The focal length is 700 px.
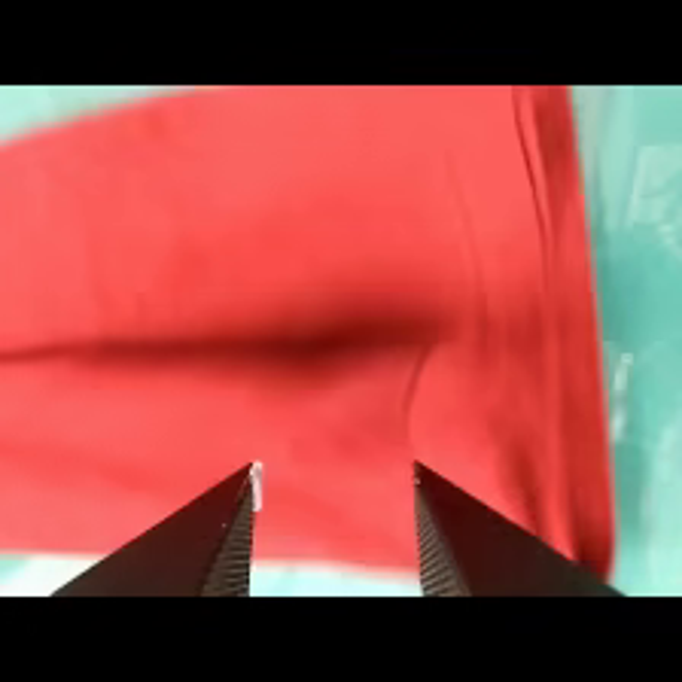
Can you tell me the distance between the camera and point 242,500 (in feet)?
0.461

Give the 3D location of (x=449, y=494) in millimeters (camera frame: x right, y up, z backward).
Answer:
(33, -25, -150)

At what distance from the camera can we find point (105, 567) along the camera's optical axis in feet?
0.360

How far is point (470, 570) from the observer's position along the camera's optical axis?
0.127 meters

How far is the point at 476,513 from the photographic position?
139 millimetres

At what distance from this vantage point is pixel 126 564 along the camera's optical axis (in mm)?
111

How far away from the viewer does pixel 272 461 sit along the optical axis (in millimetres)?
272

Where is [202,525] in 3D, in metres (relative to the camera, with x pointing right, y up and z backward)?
(-0.017, -0.027, -0.127)

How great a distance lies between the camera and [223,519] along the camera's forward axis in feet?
0.428

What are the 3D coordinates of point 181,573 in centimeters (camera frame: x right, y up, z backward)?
(-1.8, -3.0, -10.9)

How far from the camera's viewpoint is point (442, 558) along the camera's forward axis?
14.5 cm

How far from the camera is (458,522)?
13.7 cm
